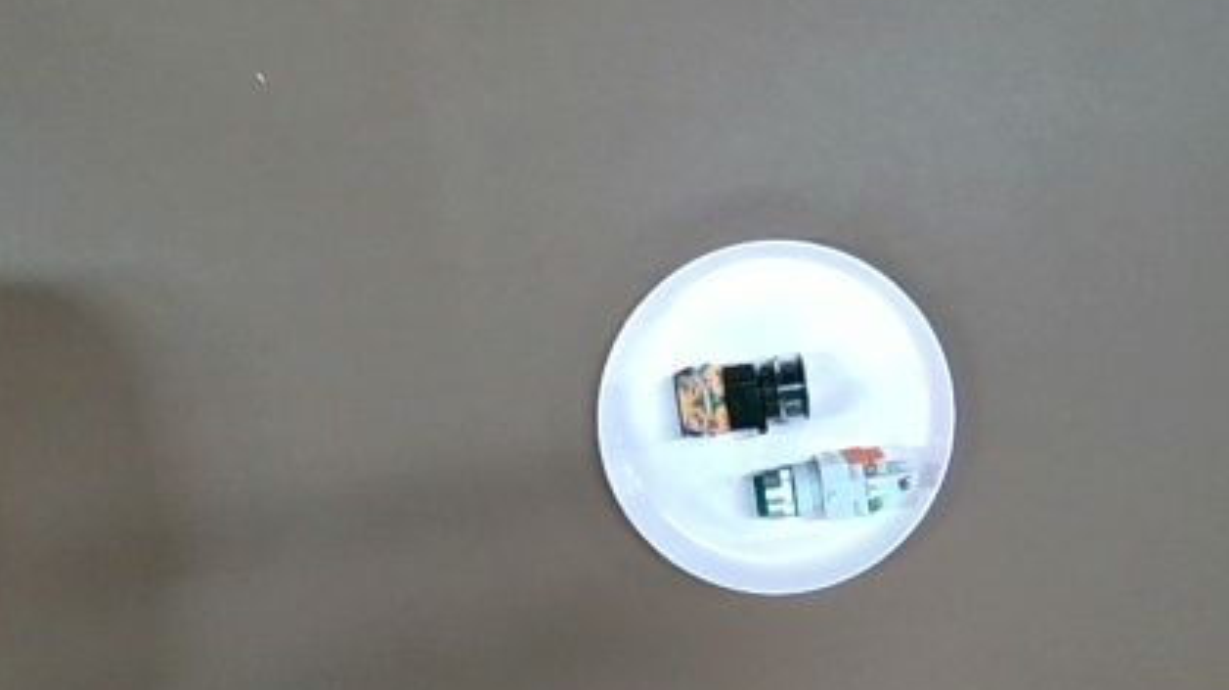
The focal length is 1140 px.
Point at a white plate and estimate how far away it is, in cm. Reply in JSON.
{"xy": [752, 300], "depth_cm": 59.3}
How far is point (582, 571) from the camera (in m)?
0.622
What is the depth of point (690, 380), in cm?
59.6
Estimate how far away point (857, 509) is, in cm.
57.7
